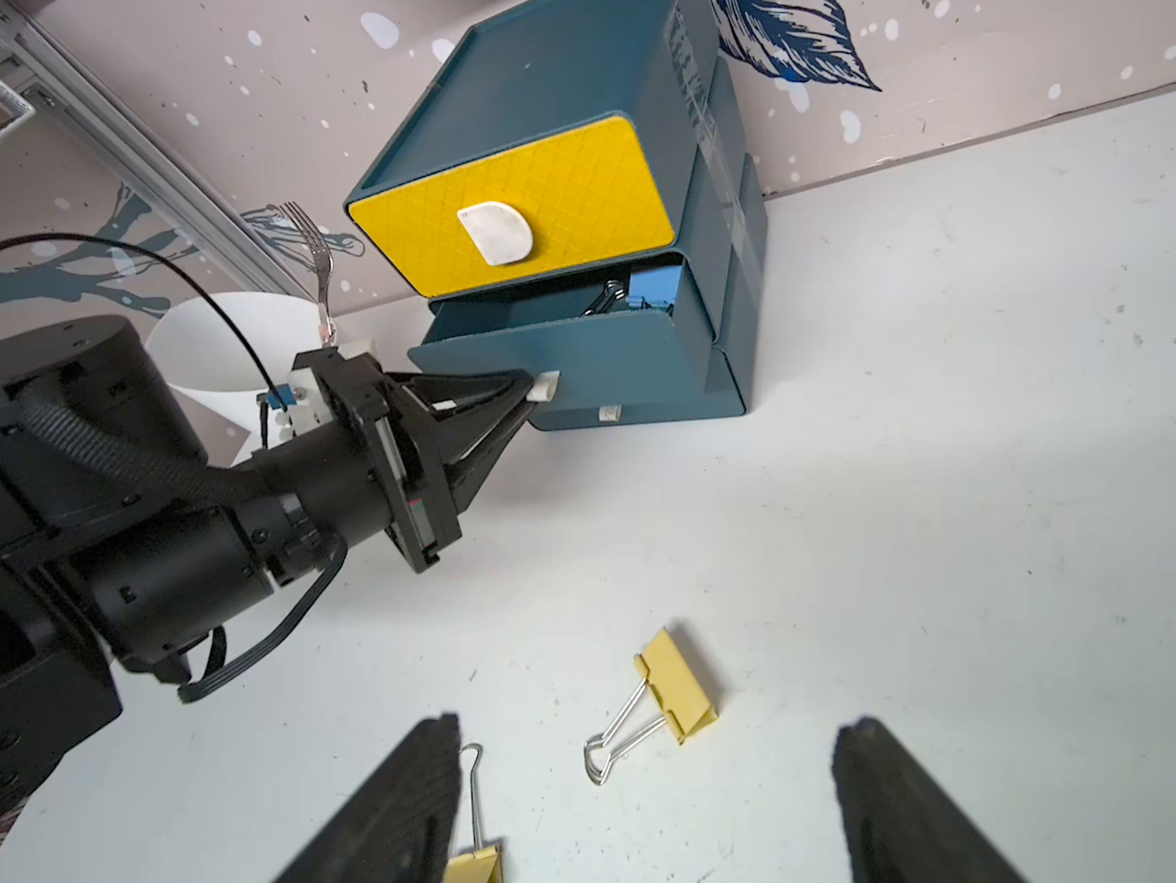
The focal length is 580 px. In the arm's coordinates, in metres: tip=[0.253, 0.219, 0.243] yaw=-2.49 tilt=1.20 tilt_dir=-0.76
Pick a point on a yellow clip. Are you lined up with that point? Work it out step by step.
Yellow clip: at (665, 673)
Where the gripper would land if lowered straight down: (837, 873)
Gap right in the image ≈ -0.075 m
Gap up in the image ≈ 0.086 m
Image right, in the arm's axes = (cos(yaw), sin(yaw)) = (cos(-2.49), sin(-2.49)) = (-0.795, -0.606)
Image up, in the arm's axes = (-sin(yaw), cos(yaw)) = (0.606, -0.795)
Move = gap right · image right + gap up · image up = -0.075 · (-0.795, -0.606) + 0.086 · (0.606, -0.795) = (0.112, -0.023) m
Target = tip + move = (0.253, 0.219) + (0.112, -0.023) = (0.365, 0.196) m
Length of the move = √(0.112² + (-0.023)²) = 0.114 m
Lined up (within 0.02 m)? 0.114 ≥ 0.02, so no
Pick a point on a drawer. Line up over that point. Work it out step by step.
Drawer: at (545, 124)
Where the gripper would land if lowered straight down: (837, 873)
Gap right in the image ≈ -0.056 m
Gap up in the image ≈ 0.263 m
Image right, in the arm's axes = (cos(yaw), sin(yaw)) = (cos(-2.49), sin(-2.49)) = (-0.795, -0.606)
Image up, in the arm's axes = (-sin(yaw), cos(yaw)) = (0.606, -0.795)
Move = gap right · image right + gap up · image up = -0.056 · (-0.795, -0.606) + 0.263 · (0.606, -0.795) = (0.204, -0.175) m
Target = tip + move = (0.253, 0.219) + (0.204, -0.175) = (0.457, 0.044) m
Length of the move = √(0.204² + (-0.175)²) = 0.269 m
Lined up before moving (within 0.02 m)? 0.269 ≥ 0.02, so no
